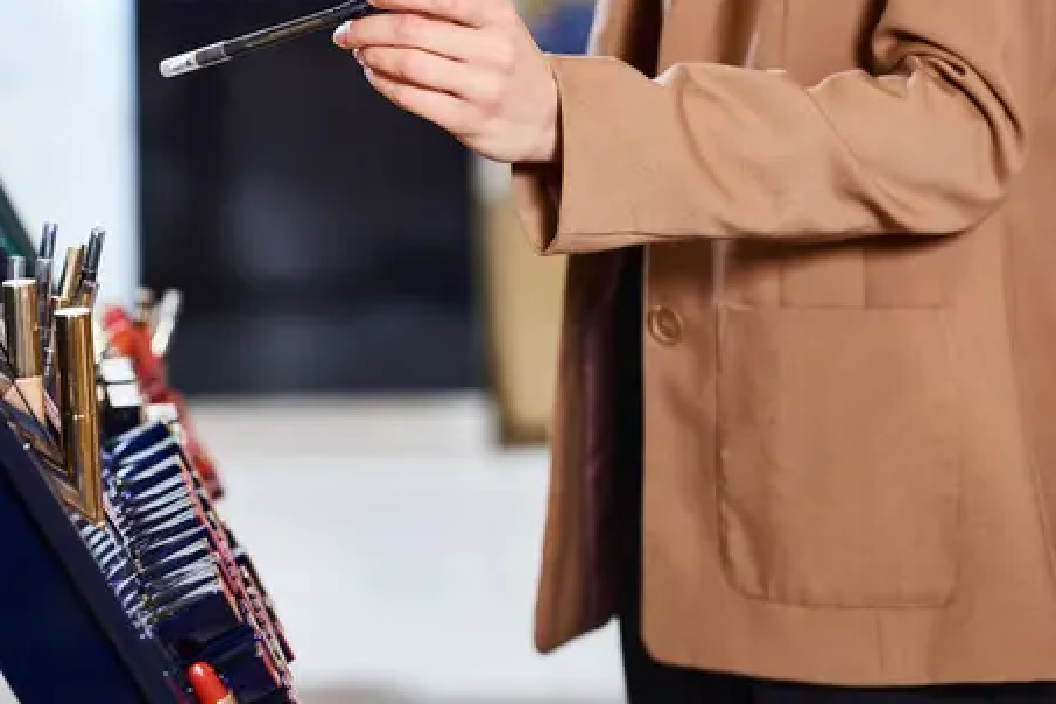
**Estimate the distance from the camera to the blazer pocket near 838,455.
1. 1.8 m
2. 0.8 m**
1

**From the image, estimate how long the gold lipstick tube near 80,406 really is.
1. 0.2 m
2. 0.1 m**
2

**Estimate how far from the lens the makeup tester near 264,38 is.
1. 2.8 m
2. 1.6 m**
2

